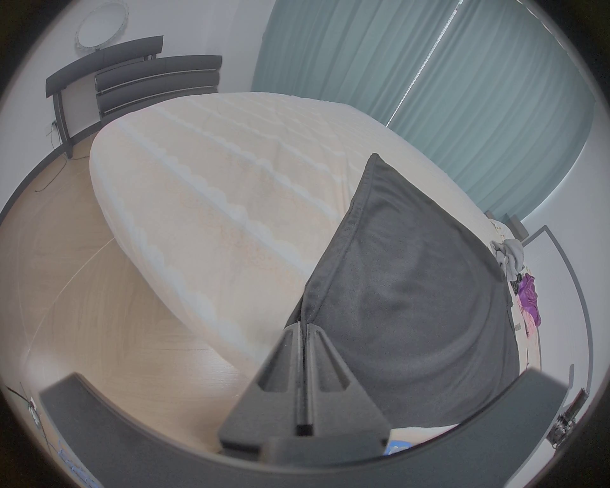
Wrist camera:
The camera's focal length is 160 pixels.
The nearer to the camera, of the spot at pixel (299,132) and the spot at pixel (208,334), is the spot at pixel (208,334).
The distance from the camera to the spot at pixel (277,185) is 178 millimetres.
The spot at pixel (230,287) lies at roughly 110 millimetres from the camera.
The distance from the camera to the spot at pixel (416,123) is 1050 millimetres.
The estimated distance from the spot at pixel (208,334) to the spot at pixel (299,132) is 357 millimetres.
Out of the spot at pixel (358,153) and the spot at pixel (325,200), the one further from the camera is the spot at pixel (358,153).
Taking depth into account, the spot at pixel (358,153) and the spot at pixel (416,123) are 1389 millimetres apart.
